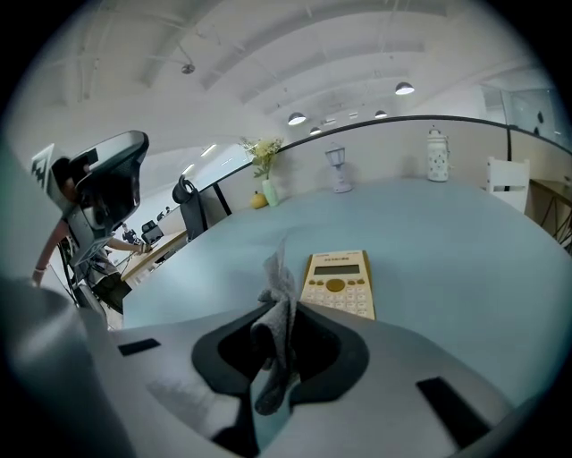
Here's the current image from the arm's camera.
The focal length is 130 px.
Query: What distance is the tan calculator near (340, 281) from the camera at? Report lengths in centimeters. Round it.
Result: Approximately 14 centimeters.
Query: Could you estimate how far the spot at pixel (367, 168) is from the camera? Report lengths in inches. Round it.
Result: Approximately 19 inches.
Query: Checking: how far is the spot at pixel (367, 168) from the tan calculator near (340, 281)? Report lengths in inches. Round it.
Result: Approximately 22 inches.
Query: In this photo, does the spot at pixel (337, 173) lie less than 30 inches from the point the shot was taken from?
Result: Yep.
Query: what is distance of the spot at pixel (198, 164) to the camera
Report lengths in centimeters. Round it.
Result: Approximately 483 centimeters.
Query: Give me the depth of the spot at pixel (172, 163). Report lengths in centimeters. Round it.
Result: Approximately 363 centimeters.
